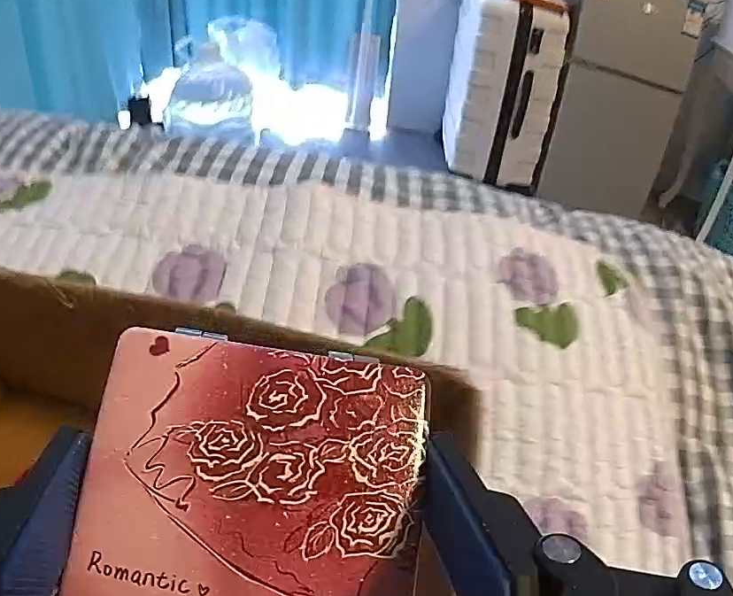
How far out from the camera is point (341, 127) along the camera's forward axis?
2022 millimetres

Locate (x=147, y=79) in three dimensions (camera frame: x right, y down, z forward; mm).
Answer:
(-834, -872, 1904)

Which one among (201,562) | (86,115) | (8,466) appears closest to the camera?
(201,562)

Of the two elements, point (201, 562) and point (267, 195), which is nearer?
point (201, 562)

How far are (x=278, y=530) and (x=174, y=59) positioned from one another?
2200 mm

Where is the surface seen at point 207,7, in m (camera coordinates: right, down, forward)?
(-0.562, -1.115, 1.811)

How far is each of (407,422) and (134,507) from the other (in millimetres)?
57

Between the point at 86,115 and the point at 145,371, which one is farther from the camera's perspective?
the point at 86,115

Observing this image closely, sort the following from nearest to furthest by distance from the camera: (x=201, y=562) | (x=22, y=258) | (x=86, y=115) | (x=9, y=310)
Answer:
(x=201, y=562), (x=9, y=310), (x=22, y=258), (x=86, y=115)

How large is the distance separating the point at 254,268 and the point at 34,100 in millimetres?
1368

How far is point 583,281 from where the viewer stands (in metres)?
0.348

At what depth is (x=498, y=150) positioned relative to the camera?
159.2cm

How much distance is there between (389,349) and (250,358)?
0.188 m

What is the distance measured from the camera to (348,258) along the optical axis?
12.99 inches

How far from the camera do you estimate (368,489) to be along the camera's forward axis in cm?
10.2

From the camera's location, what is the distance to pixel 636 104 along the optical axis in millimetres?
1436

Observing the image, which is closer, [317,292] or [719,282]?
[317,292]

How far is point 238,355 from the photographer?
11.1 cm

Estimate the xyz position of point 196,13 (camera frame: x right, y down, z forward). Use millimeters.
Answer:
(-611, -1100, 1823)

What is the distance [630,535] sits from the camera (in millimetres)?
245

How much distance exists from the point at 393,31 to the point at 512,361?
181.9 cm

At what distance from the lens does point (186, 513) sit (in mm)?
93

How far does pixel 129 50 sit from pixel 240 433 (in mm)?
2043
